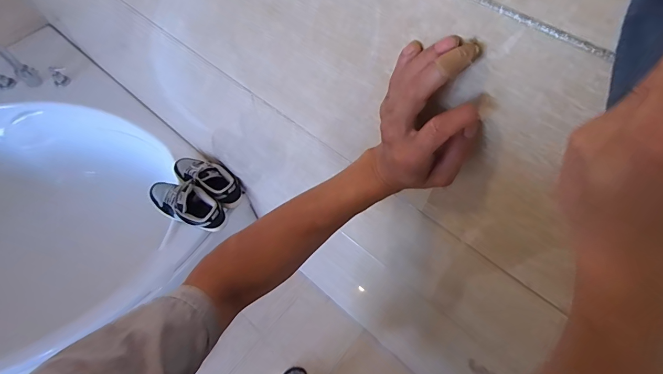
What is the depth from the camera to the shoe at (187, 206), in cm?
112.0
